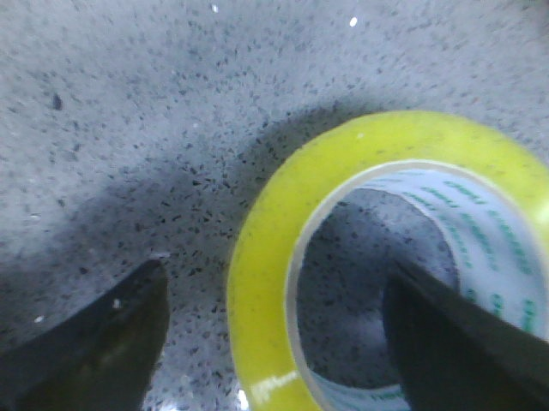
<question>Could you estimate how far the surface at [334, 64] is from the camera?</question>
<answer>~0.168 meters</answer>
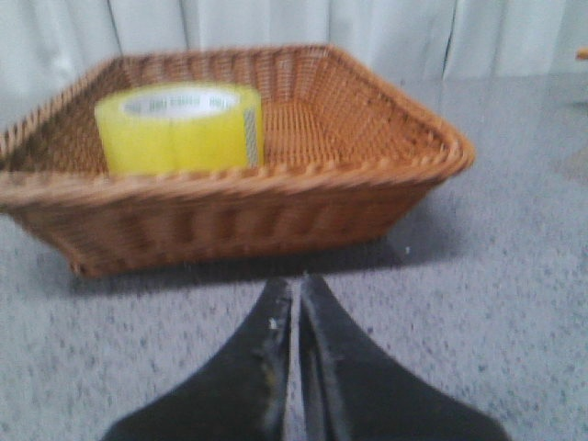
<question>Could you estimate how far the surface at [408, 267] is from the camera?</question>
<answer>~0.243 meters</answer>
